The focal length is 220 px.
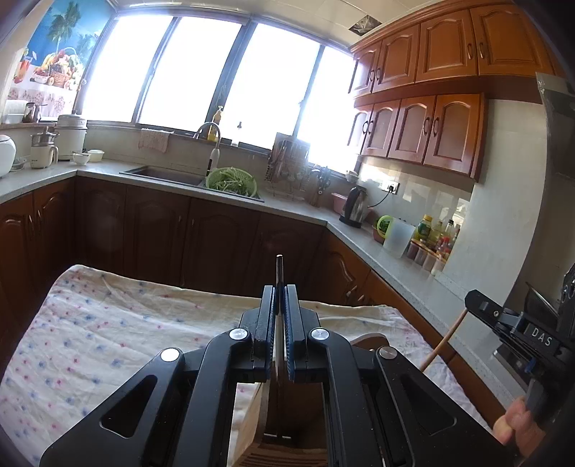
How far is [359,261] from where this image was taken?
85.9 cm

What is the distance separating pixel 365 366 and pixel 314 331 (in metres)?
0.03

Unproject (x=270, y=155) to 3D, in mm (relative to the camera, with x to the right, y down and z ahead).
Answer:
(-40, -530, 1403)

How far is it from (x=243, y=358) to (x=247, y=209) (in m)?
1.03

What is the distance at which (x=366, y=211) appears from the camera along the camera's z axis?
1.27m

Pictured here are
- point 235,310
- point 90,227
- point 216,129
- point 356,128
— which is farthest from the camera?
point 356,128

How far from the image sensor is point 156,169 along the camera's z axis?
51.04 inches

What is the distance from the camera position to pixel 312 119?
1.67 m

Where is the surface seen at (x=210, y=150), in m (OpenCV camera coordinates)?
(-0.455, -0.589, 1.411)

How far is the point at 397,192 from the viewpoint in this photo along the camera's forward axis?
4.567 ft

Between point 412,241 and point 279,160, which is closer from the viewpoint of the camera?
point 412,241

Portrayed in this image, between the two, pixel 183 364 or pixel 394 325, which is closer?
pixel 183 364

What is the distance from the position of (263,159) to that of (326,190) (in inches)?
20.18

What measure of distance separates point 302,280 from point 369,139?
1046 mm

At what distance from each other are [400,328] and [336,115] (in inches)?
70.73

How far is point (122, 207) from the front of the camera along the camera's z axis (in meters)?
0.93

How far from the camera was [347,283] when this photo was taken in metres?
0.91

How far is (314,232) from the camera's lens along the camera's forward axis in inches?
46.90

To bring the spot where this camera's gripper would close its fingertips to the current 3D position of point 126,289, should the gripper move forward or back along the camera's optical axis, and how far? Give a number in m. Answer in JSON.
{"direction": "forward", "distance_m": 0.191}

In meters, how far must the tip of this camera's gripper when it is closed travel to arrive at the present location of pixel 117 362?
0.26

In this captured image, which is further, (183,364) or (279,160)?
(279,160)

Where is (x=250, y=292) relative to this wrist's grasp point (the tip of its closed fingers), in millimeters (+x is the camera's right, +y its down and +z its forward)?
(-150, 293, 1129)

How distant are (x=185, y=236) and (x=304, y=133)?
4.194ft

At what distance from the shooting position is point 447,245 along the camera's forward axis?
0.85 meters

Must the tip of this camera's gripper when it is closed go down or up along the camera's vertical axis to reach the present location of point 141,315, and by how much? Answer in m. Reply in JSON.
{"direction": "down", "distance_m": 0.095}

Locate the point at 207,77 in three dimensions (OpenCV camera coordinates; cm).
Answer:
(-54.9, -126.5, 138.4)

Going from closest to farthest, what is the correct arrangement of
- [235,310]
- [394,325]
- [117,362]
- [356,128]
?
[117,362], [235,310], [394,325], [356,128]
